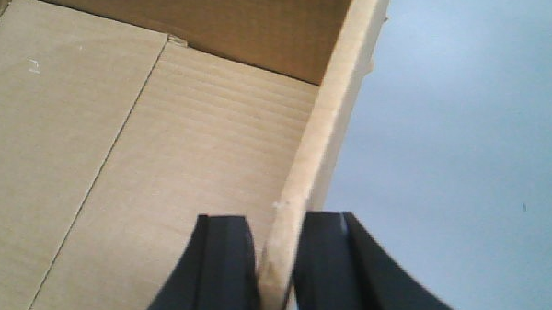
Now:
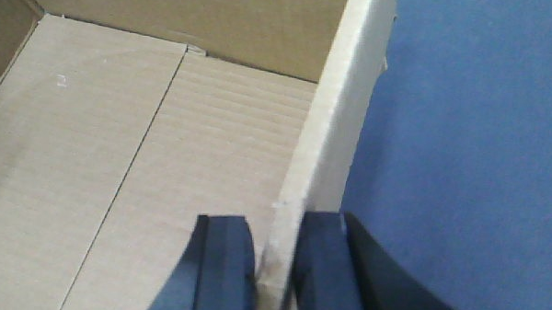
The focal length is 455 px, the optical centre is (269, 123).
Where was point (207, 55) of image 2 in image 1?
[188, 46]
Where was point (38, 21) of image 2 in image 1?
[8, 2]
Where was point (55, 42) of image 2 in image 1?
[25, 24]
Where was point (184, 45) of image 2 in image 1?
[165, 35]
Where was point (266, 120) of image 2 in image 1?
[249, 116]
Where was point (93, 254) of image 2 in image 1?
[65, 252]
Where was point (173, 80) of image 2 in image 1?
[153, 71]
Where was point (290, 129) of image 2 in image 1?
[274, 126]
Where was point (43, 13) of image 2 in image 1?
out of view
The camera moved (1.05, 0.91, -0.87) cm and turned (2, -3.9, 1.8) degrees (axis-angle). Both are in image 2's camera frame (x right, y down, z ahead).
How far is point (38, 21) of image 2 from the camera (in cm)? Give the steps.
Same point in image 1: (8, 2)
Lens distortion: small
With the camera's turn undone = (8, 2) rotated by (-2, 3.9, -1.8) degrees = (46, 30)
Shift in y = 30 - 21 = 9 px, too small to triangulate
Depth ≈ 41.2 cm
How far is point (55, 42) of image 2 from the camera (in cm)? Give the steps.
Same point in image 1: (25, 24)
Lens distortion: small
With the camera's turn undone = (25, 24) rotated by (-2, 3.9, -1.8) degrees = (62, 50)
Shift in y = 50 - 42 = 8 px, too small to triangulate
Depth ≈ 39.3 cm
